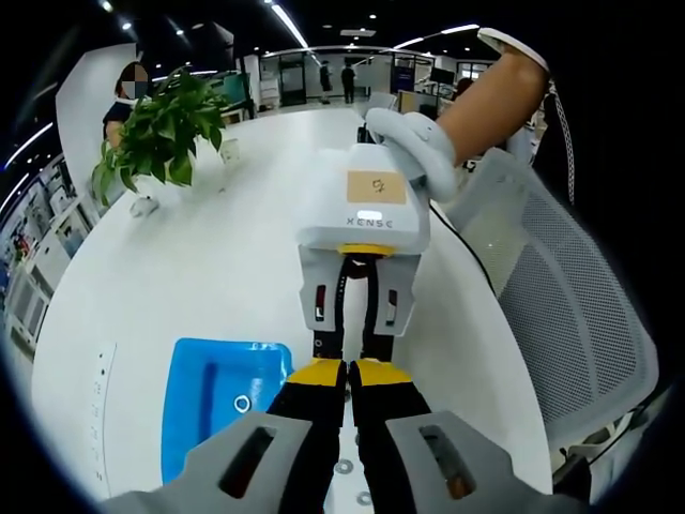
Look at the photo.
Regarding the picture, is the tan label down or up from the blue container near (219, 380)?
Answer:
up
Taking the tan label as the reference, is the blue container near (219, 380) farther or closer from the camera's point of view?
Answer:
farther
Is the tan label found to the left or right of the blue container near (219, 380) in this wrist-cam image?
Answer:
right
